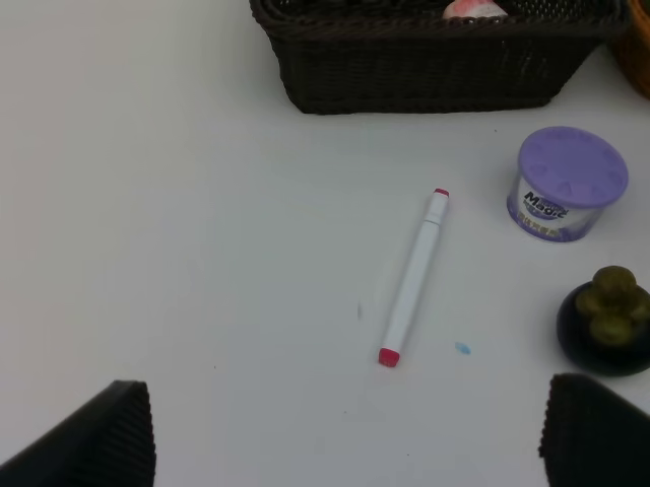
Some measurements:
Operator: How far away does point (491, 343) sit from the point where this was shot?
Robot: 20.8 inches
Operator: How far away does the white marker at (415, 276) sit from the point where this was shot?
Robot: 21.5 inches
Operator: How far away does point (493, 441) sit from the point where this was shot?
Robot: 18.8 inches
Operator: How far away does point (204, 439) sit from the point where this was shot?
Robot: 18.4 inches
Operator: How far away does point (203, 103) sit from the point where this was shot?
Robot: 27.1 inches
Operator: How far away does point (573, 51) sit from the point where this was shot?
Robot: 23.5 inches
